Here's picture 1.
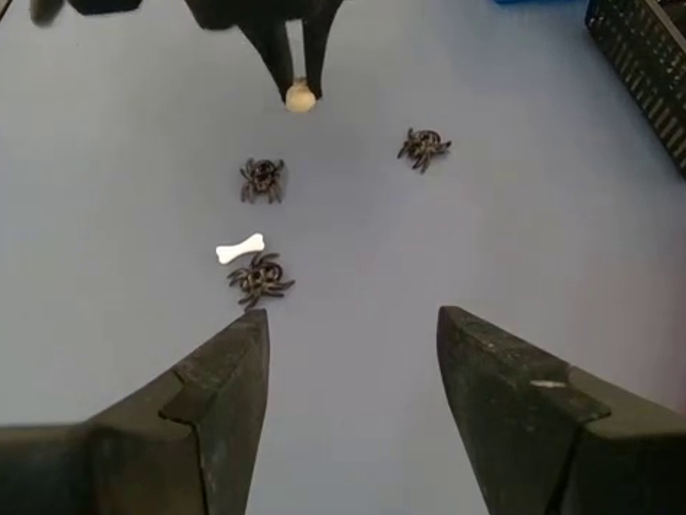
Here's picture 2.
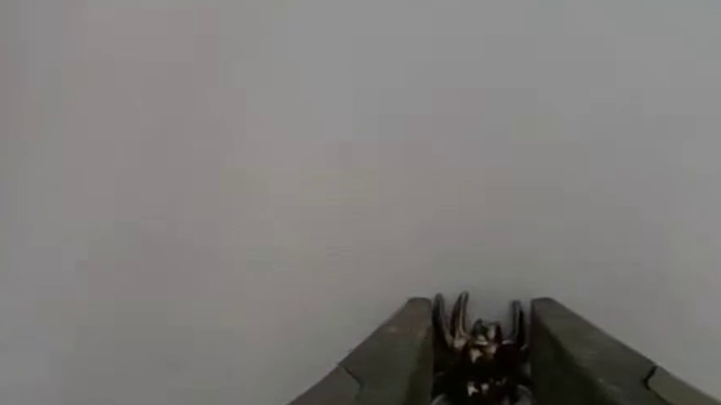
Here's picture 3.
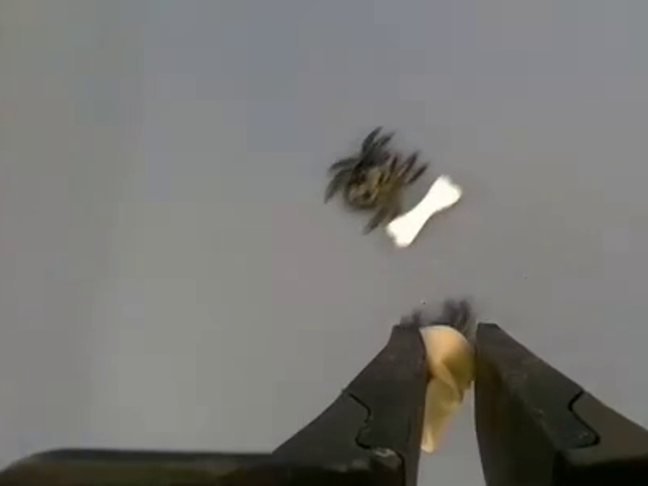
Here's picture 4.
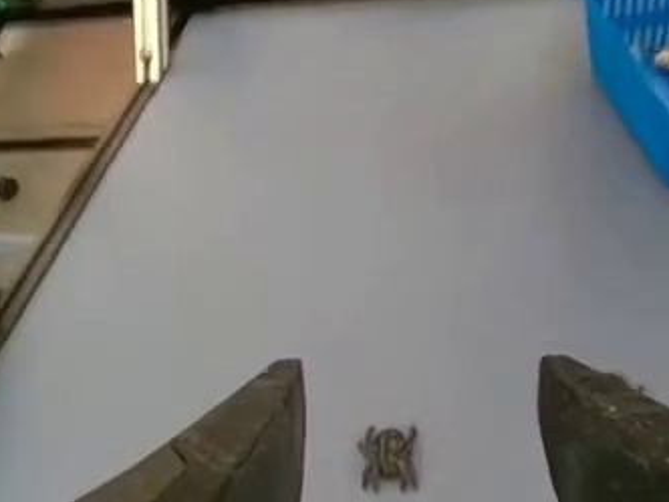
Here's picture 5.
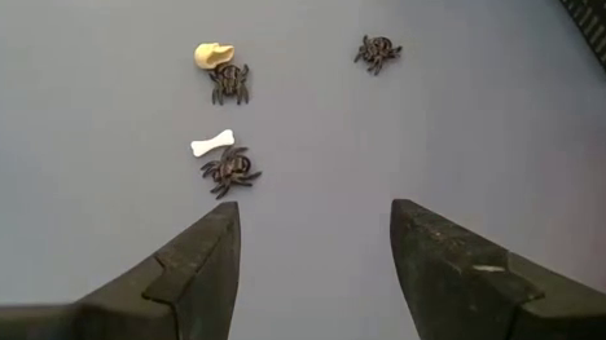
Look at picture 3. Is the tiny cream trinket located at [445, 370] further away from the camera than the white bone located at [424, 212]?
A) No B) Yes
A)
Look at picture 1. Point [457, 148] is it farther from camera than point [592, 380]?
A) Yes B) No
A)
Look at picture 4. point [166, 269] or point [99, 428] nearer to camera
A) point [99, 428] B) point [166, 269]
A)
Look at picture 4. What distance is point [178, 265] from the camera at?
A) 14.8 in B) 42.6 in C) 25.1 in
A)
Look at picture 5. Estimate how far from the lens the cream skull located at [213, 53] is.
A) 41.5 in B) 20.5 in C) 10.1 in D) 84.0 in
C)
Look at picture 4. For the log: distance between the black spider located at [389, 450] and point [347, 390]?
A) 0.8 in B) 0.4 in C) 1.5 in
C)
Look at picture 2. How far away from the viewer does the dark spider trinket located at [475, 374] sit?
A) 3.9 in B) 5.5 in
A)
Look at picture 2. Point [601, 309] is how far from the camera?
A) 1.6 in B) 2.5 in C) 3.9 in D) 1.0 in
C)
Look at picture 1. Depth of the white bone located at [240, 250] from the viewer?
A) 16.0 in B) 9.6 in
B)
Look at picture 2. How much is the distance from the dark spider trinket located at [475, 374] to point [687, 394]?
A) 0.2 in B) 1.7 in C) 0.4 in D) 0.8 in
B)
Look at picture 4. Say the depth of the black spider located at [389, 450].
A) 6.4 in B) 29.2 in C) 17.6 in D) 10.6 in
D)
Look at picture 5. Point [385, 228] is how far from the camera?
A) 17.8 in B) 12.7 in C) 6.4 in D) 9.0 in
D)
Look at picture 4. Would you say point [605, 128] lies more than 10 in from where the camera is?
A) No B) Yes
B)
